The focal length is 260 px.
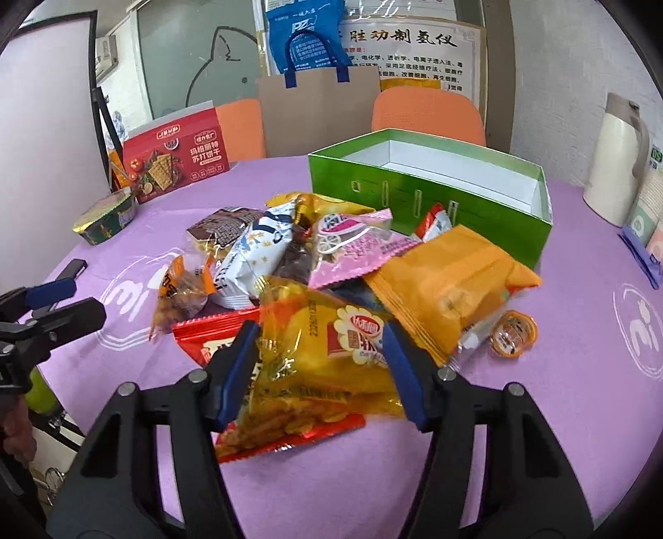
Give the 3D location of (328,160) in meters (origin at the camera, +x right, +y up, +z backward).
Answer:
(0.010, 0.115, -0.277)

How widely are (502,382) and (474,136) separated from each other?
73.4cm

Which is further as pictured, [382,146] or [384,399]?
[382,146]

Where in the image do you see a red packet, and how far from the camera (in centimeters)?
(207, 336), 13.7 centimeters

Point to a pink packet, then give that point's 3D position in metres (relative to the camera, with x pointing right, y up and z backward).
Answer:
(352, 249), at (0.020, 0.007, -0.156)

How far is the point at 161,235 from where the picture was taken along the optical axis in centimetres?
32.5

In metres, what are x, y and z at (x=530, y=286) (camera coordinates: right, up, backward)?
(0.126, -0.015, -0.113)

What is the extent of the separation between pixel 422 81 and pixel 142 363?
3.801 ft

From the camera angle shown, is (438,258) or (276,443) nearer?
(276,443)

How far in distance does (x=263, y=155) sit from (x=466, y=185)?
75.0cm

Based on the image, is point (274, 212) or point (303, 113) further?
point (303, 113)

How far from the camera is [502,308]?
4.71 inches

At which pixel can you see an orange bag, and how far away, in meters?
[448, 290], 0.113 meters

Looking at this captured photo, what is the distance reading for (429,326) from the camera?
4.49 inches

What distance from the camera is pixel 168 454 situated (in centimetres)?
10.7

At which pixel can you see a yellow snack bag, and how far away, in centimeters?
(332, 344), 10.4 centimeters

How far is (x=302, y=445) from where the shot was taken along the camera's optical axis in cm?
11.8

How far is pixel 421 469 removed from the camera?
0.317 ft

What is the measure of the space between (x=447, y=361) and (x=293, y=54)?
1.043 metres

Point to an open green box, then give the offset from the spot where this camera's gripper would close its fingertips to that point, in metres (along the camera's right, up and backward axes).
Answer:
[414,195], offset (0.089, 0.099, -0.096)

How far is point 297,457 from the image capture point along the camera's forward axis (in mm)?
112

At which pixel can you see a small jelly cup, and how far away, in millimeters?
(512, 334), 134 millimeters

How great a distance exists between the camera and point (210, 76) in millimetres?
959
